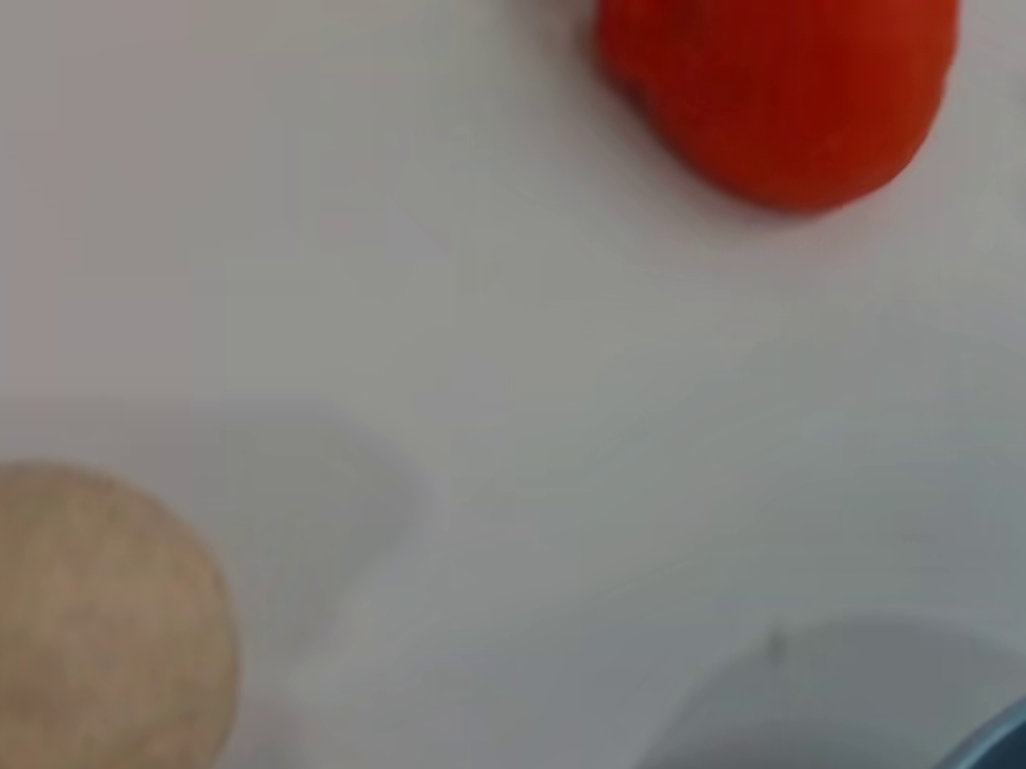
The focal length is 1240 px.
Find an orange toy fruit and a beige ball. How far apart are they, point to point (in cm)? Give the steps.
Orange toy fruit: at (800, 103), depth: about 27.4 cm
Beige ball: at (80, 610), depth: about 18.1 cm
Difference in the image plane: about 15.9 cm
Depth difference = 27.4 - 18.1 = 9.3 cm
Distance = sqrt(difference in the image plane^2 + depth difference^2) = sqrt(15.9^2 + 9.3^2) = 18.4 cm
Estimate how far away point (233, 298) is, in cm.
25.9
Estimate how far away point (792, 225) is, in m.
0.308
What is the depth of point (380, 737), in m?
0.234
